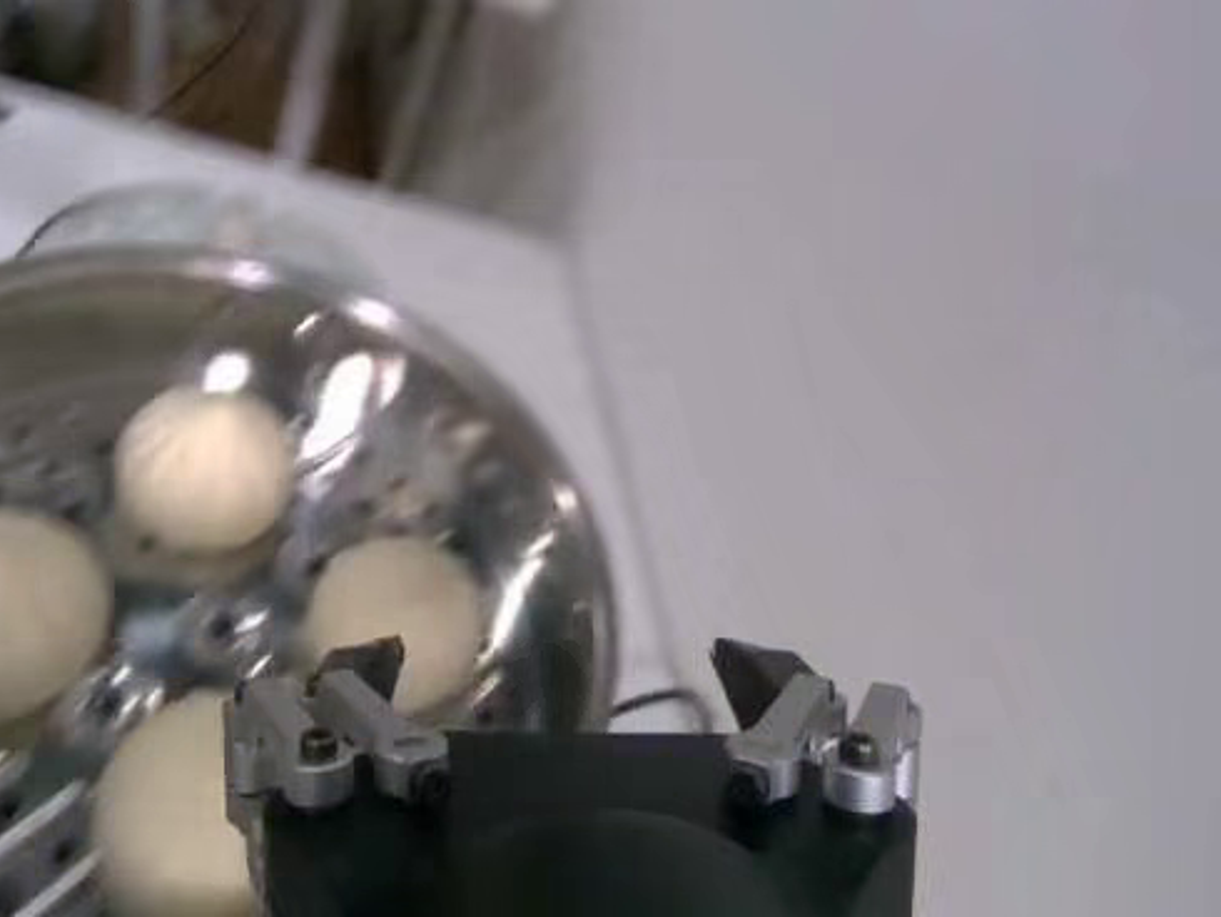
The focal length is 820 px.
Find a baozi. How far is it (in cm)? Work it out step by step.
Pixel: (203, 467)
Edge pixels: (115, 473), (292, 473)
Size in pixels = 292 - 115 = 177 px
Actual size ~ 7.2 cm
Distance = focal length * actual size / size in pixels = 820 * 7.2 / 177 = 33.4 cm
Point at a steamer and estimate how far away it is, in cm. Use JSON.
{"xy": [551, 581], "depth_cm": 35.1}
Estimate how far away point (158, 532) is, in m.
0.346
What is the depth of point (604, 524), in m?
0.668
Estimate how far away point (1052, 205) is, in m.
0.396
